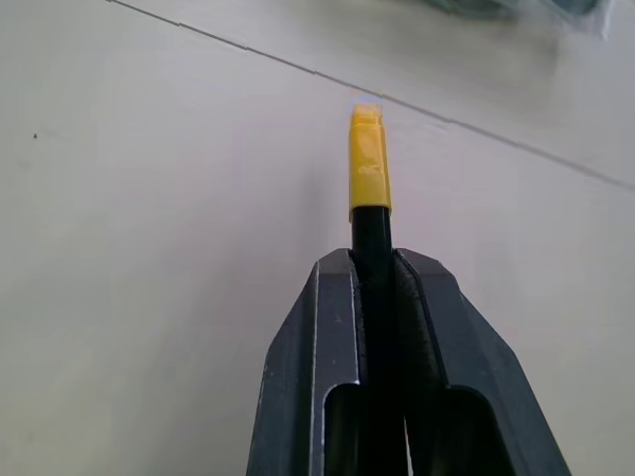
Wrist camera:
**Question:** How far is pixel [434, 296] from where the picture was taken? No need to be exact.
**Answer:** ~7cm.

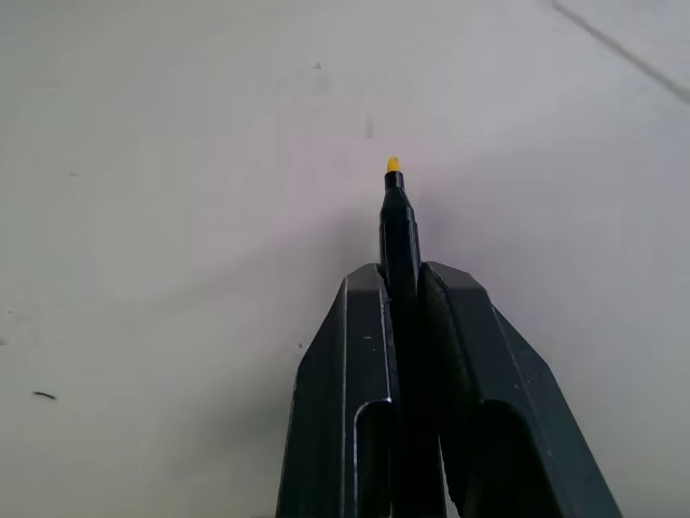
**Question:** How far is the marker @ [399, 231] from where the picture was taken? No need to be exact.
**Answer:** ~9cm.

